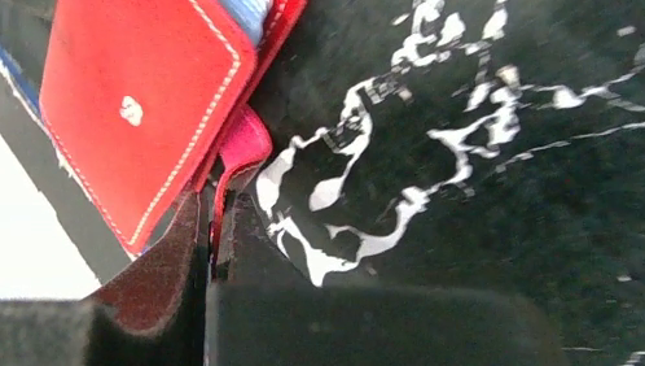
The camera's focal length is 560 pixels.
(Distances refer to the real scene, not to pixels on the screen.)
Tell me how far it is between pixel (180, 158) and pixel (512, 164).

They're about 0.079 m apart.

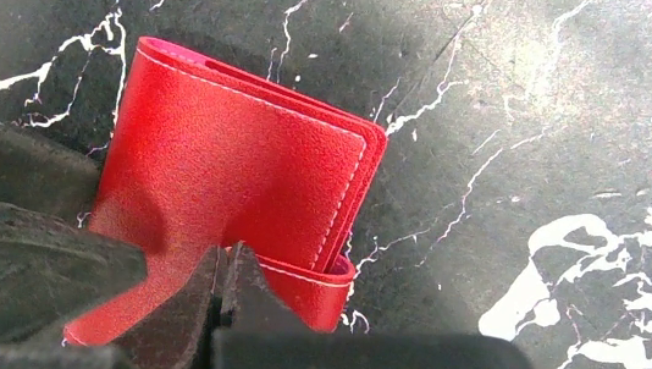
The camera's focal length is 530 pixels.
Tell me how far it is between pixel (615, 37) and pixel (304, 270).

They're about 0.100 m apart.

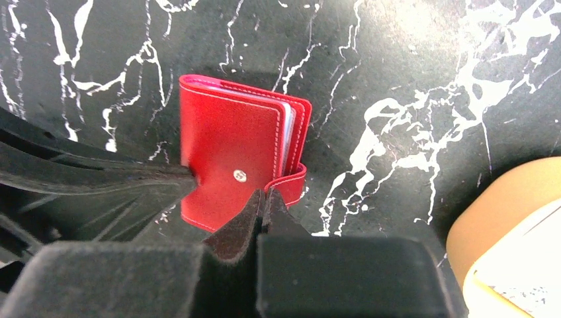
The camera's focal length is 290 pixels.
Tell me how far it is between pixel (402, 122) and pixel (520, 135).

They're about 0.063 m apart.

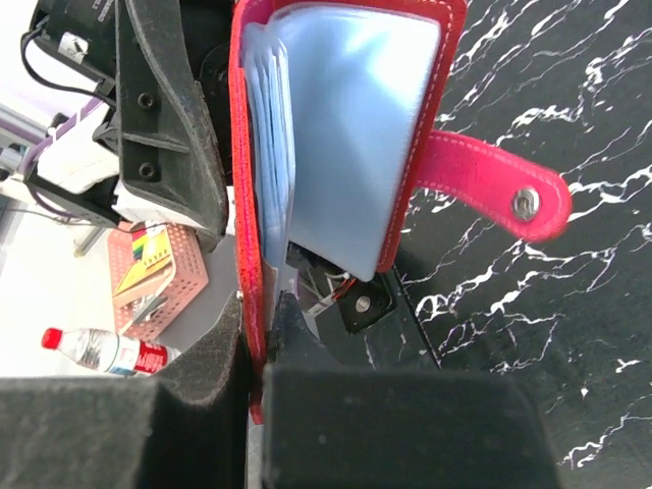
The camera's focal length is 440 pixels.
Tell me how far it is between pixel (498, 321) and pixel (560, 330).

They're about 0.052 m apart.

